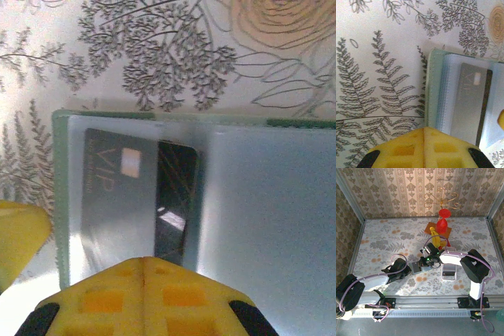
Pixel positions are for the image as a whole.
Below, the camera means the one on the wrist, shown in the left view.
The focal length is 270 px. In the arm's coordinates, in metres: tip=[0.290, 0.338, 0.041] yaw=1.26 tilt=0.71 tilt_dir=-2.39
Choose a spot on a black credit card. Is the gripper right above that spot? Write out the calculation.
Black credit card: pixel (175, 203)
Spot straight below the gripper: (170, 253)
Error right in the image ≈ 0.003 m
Error up in the image ≈ 0.020 m
Image right, in the arm's axes = (cos(yaw), sin(yaw)) = (cos(1.26), sin(1.26)) = (0.306, 0.952)
Image up, in the arm's axes = (-sin(yaw), cos(yaw)) = (-0.952, 0.306)
Move = error right × image right + error up × image up = 0.003 × (0.306, 0.952) + 0.020 × (-0.952, 0.306) = (-0.018, 0.009) m
Target = tip + move = (0.290, 0.338) + (-0.018, 0.009) = (0.272, 0.347) m
Distance to move = √((-0.018)² + 0.009²) = 0.02012 m
Lined up (within 0.02 m)? 0.02012 ≥ 0.02, so no
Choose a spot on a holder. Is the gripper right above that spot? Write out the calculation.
Holder: pixel (61, 197)
Spot straight below the gripper: (170, 253)
Error right in the image ≈ -0.077 m
Error up in the image ≈ 0.012 m
Image right, in the arm's axes = (cos(yaw), sin(yaw)) = (cos(1.26), sin(1.26)) = (0.306, 0.952)
Image up, in the arm's axes = (-sin(yaw), cos(yaw)) = (-0.952, 0.306)
Move = error right × image right + error up × image up = -0.077 × (0.306, 0.952) + 0.012 × (-0.952, 0.306) = (-0.035, -0.070) m
Target = tip + move = (0.290, 0.338) + (-0.035, -0.070) = (0.255, 0.268) m
Distance to move = √((-0.035)² + (-0.070)²) = 0.078 m
Lined up (within 0.02 m)? 0.078 ≥ 0.02, so no
